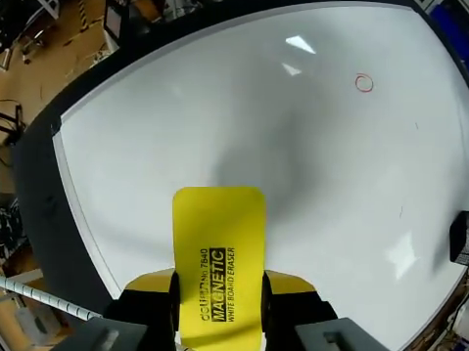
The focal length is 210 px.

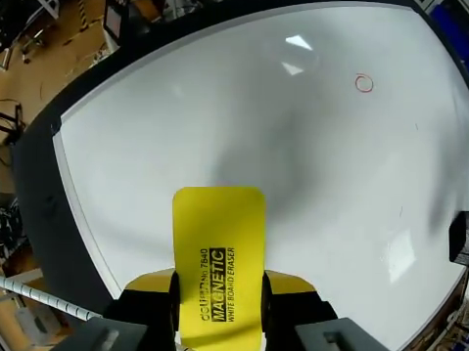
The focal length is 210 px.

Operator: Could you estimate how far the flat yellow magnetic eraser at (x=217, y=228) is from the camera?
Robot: 9.3 cm
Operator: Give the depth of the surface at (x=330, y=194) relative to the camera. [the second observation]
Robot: 19.2 cm
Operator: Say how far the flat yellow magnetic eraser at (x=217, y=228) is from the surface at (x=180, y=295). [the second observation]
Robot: 3.9 cm
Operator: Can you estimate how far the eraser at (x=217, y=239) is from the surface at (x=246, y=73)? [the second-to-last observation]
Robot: 18.2 cm
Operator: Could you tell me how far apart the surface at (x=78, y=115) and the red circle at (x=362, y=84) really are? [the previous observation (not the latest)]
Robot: 36.1 cm
